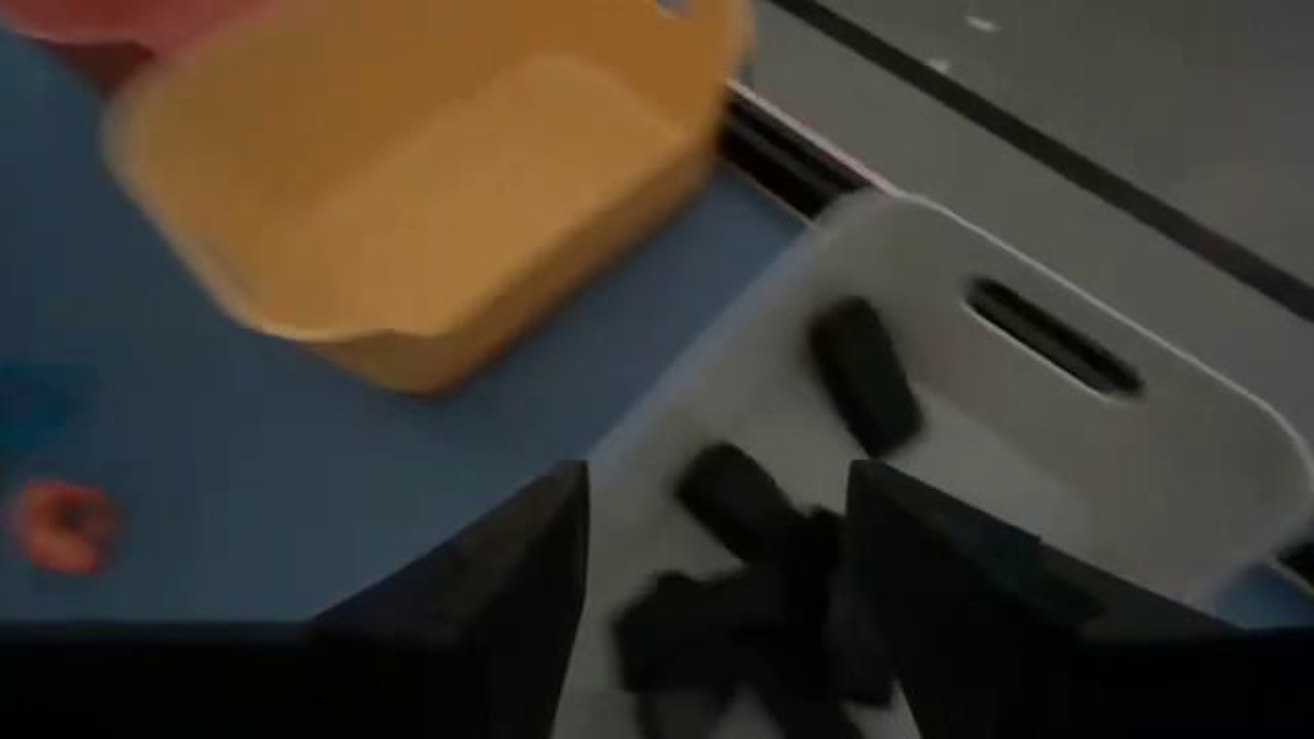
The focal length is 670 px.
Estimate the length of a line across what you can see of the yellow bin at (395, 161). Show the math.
Real span ≈ 20.0 cm
Opposite edges: (136, 196), (688, 196)
Span in the image = 688 - 136 = 552 px
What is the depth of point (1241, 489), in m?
0.18
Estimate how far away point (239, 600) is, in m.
0.24
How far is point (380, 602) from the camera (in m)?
0.06
